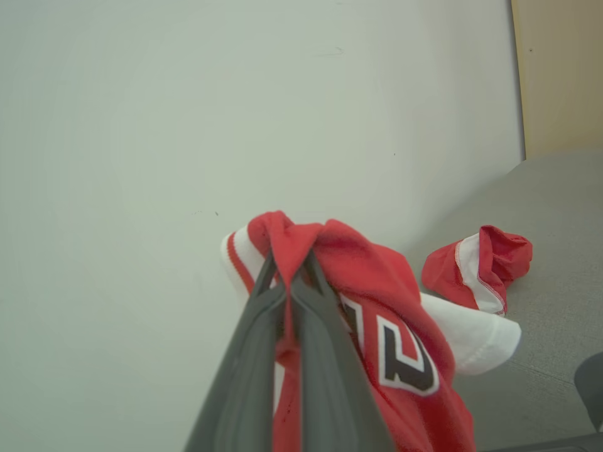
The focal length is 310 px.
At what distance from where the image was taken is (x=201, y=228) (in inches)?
22.64

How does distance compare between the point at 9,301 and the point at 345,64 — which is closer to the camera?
the point at 9,301

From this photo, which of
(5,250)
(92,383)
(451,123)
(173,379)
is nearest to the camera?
(5,250)

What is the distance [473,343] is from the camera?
6.66 inches

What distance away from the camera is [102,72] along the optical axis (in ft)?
1.503

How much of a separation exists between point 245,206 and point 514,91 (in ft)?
4.152

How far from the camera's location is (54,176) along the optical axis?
43.3 centimetres

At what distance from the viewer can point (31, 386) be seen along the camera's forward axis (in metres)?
0.421

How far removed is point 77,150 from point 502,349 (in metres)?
0.566

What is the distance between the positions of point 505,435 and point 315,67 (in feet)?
2.503

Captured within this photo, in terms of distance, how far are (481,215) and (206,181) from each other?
2.260 feet

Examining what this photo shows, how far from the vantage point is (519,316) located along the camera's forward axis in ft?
1.510

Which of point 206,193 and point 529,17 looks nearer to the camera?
point 206,193

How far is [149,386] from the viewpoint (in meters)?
0.527

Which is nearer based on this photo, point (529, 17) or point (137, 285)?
point (137, 285)

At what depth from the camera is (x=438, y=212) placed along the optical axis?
3.441ft

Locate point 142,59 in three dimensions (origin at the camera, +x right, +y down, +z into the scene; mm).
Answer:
(-261, -275, 491)

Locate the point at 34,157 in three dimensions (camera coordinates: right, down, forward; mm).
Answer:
(-389, -100, 416)

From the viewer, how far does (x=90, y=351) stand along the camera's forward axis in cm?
46.9

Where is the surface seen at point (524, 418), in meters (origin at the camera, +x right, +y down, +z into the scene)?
(0.305, 0.263, 0.402)

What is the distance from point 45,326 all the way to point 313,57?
0.725 meters

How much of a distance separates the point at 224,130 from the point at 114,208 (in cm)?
24.7

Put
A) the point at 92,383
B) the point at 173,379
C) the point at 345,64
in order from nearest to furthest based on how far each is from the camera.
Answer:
1. the point at 92,383
2. the point at 173,379
3. the point at 345,64
